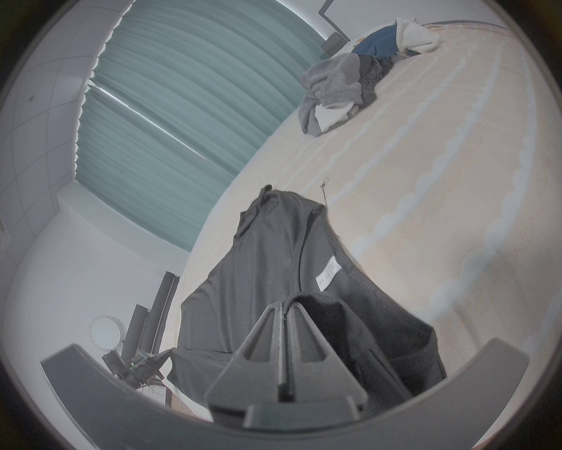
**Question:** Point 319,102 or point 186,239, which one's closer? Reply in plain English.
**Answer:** Of point 186,239 and point 319,102, nearest the camera position is point 319,102.

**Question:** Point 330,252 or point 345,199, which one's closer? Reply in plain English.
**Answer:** Of point 345,199 and point 330,252, nearest the camera position is point 330,252.

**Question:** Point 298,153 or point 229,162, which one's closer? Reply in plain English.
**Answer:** Of point 229,162 and point 298,153, nearest the camera position is point 298,153.

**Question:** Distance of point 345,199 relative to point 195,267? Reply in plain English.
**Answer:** The straight-line distance between point 195,267 and point 345,199 is 74.7 cm.

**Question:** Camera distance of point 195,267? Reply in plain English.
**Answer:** Looking through the camera, point 195,267 is about 68.0 cm away.

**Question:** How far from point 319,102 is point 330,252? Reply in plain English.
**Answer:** Measured point to point, point 330,252 and point 319,102 are 38.9 cm apart.

